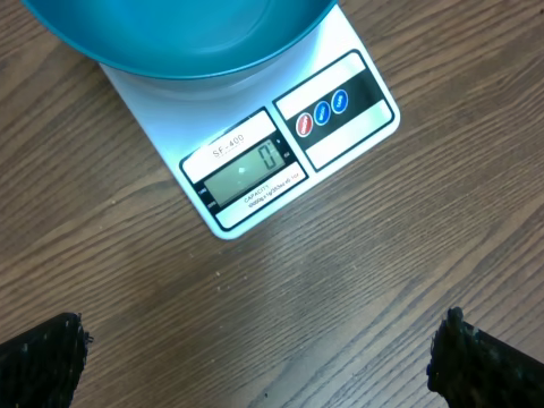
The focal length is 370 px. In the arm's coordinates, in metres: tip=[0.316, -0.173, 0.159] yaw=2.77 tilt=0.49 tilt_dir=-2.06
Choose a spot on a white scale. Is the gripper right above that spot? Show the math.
White scale: at (255, 130)
Spot straight below the gripper: (248, 259)
Gap right in the image ~ 0.002 m
Gap up in the image ~ 0.086 m
Image right, in the arm's axes = (cos(yaw), sin(yaw)) = (cos(2.77), sin(2.77)) = (-0.932, 0.363)
Image up, in the arm's axes = (-sin(yaw), cos(yaw)) = (-0.363, -0.932)
Move = gap right * image right + gap up * image up = 0.002 * (-0.932, 0.363) + 0.086 * (-0.363, -0.932) = (-0.033, -0.079) m
New position = tip + move = (0.316, -0.173) + (-0.033, -0.079) = (0.283, -0.252) m
Distance to move = sqrt((-0.033)**2 + (-0.079)**2) = 0.086 m
Lined up (within 0.02 m)? 0.086 >= 0.02, so no
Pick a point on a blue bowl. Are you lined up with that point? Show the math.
Blue bowl: at (159, 39)
Spot straight below the gripper: (248, 259)
Gap right in the image ~ -0.059 m
Gap up in the image ~ 0.139 m
Image right, in the arm's axes = (cos(yaw), sin(yaw)) = (cos(2.77), sin(2.77)) = (-0.932, 0.363)
Image up, in the arm's axes = (-sin(yaw), cos(yaw)) = (-0.363, -0.932)
Move = gap right * image right + gap up * image up = -0.059 * (-0.932, 0.363) + 0.139 * (-0.363, -0.932) = (0.005, -0.151) m
New position = tip + move = (0.316, -0.173) + (0.005, -0.151) = (0.321, -0.324) m
Distance to move = sqrt(0.005**2 + (-0.151)**2) = 0.151 m
Lined up (within 0.02 m)? 0.151 >= 0.02, so no
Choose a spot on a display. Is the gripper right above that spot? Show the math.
Display: at (260, 162)
Spot straight below the gripper: (248, 259)
Gap right in the image ~ 0.006 m
Gap up in the image ~ 0.066 m
Image right, in the arm's axes = (cos(yaw), sin(yaw)) = (cos(2.77), sin(2.77)) = (-0.932, 0.363)
Image up, in the arm's axes = (-sin(yaw), cos(yaw)) = (-0.363, -0.932)
Move = gap right * image right + gap up * image up = 0.006 * (-0.932, 0.363) + 0.066 * (-0.363, -0.932) = (-0.030, -0.059) m
New position = tip + move = (0.316, -0.173) + (-0.030, -0.059) = (0.286, -0.232) m
Distance to move = sqrt((-0.030)**2 + (-0.059)**2) = 0.066 m
Lined up (within 0.02 m)? 0.066 >= 0.02, so no
